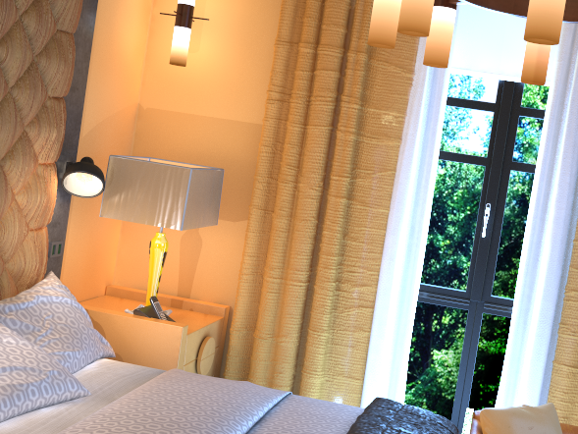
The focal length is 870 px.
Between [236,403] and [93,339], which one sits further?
[93,339]

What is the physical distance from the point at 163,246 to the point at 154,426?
154 centimetres

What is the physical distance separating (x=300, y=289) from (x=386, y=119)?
98cm

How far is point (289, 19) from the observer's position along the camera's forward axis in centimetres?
448

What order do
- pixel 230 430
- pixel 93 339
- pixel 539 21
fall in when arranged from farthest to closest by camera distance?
pixel 93 339 → pixel 230 430 → pixel 539 21

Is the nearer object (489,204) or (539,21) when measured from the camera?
(539,21)

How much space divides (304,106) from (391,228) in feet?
2.51

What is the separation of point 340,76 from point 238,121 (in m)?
0.66

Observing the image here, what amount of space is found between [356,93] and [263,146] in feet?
1.83

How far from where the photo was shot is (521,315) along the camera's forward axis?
4.35 m

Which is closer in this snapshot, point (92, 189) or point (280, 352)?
point (92, 189)

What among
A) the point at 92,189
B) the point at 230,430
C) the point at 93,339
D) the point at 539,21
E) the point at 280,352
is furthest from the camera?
the point at 280,352

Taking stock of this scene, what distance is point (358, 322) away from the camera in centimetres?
451

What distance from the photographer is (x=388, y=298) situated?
444 centimetres

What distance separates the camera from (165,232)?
4.91 metres

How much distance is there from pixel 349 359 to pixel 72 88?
1.92 m

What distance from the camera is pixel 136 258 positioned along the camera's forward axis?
4955mm

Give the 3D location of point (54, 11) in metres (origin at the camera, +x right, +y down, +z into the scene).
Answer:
(-1.00, -0.88, 3.81)

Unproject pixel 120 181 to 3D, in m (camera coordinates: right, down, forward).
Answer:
(-0.79, -0.17, 4.21)

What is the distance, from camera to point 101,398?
11.4 feet

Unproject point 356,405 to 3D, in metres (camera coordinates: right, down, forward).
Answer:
(0.35, 0.98, 4.53)

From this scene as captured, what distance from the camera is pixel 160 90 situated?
4.88 m

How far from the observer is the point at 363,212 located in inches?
176
